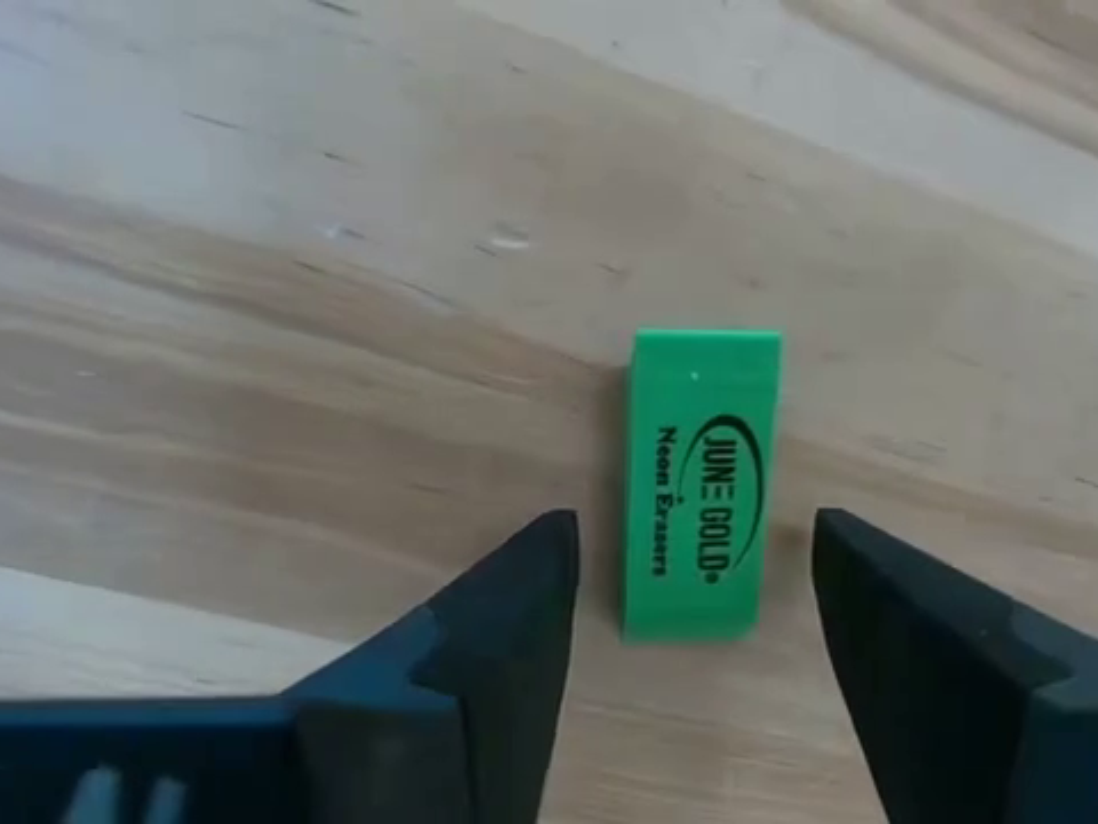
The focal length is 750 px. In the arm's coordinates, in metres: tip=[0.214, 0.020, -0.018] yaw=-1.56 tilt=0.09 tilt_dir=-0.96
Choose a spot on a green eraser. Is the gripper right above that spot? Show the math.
Green eraser: pixel (703, 479)
Where the gripper would land: (704, 541)
Gap right in the image: about -0.002 m
Gap up in the image: about 0.012 m
Image right, in the arm's axes = (cos(yaw), sin(yaw)) = (cos(-1.56), sin(-1.56)) = (0.011, -1.000)
Image up, in the arm's axes = (-sin(yaw), cos(yaw)) = (1.000, 0.011)
Move = gap right * image right + gap up * image up = -0.002 * (0.011, -1.000) + 0.012 * (1.000, 0.011) = (0.012, 0.002) m
New position = tip + move = (0.214, 0.020) + (0.012, 0.002) = (0.226, 0.022) m
Distance to move = sqrt(0.012^2 + 0.002^2) = 0.012 m
Lined up (within 0.02 m)? 0.012 < 0.02, so yes
